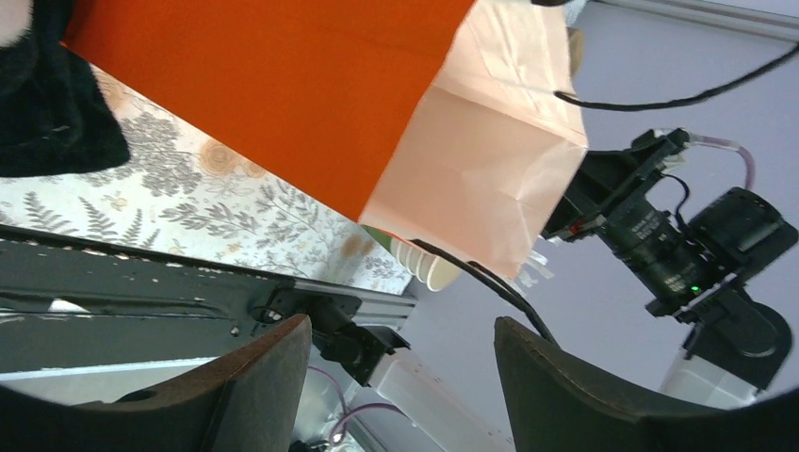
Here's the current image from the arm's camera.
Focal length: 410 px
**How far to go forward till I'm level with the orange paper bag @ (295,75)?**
Approximately 5.4 centimeters.

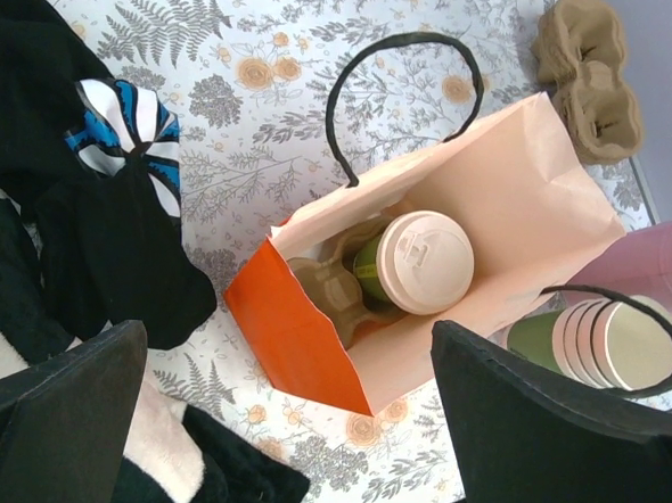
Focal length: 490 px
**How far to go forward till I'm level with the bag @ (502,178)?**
Approximately 20.7 centimeters.

